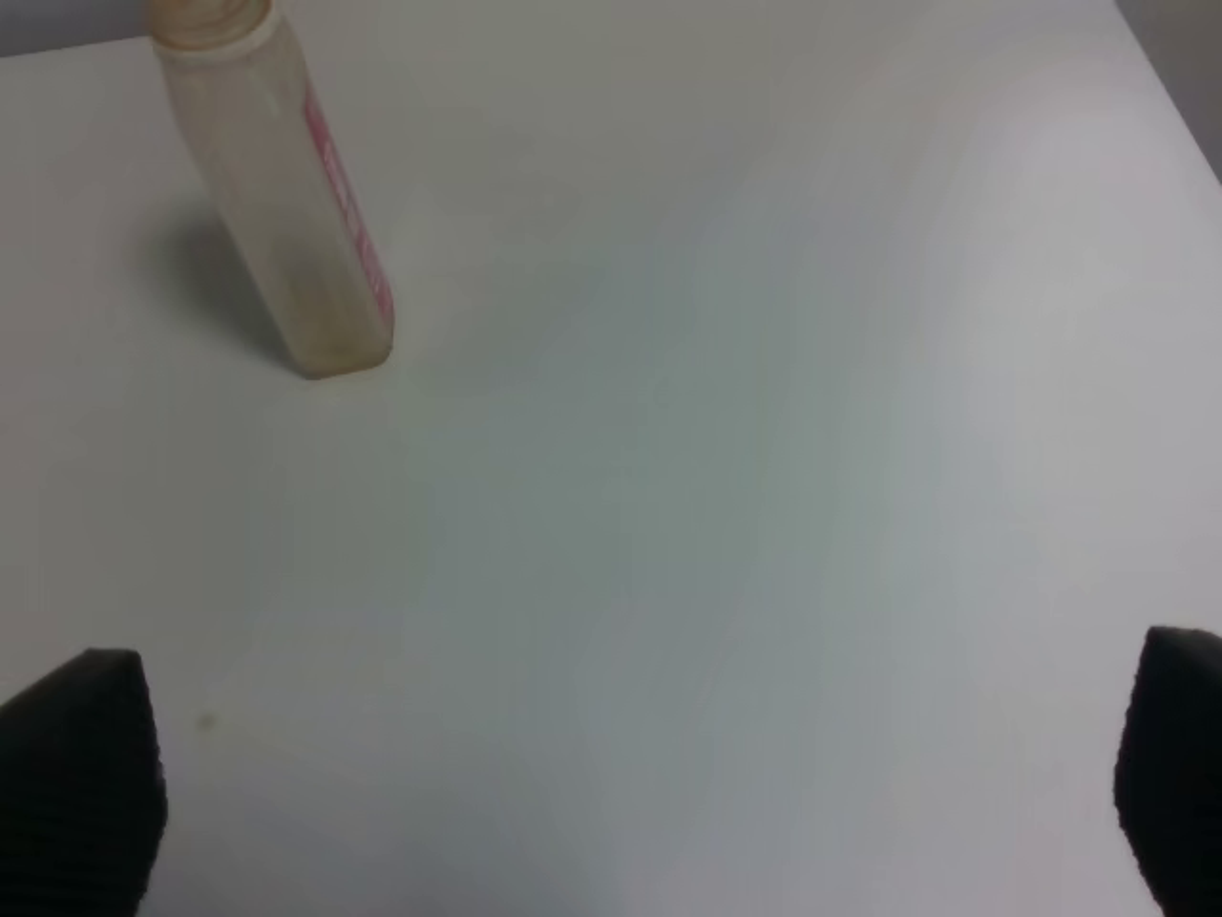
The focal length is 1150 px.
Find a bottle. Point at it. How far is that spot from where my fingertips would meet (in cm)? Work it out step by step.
Where the fingertips would meet: at (651, 761), depth: about 12.0 cm
Bottle: at (243, 100), depth: about 33.2 cm
Forward = object depth - fingertip depth = 33.2 - 12.0 = 21.2 cm
Right of the fingertips: about -10.9 cm
Down from the fingertips: about -13.5 cm
Total distance = sqrt(forward^2 + right^2 + down^2) = sqrt(21.2^2 + (-10.9)^2 + (-13.5)^2) = 27.4 cm
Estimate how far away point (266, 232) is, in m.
0.37
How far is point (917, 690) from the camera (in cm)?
34.1
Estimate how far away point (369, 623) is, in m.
0.37
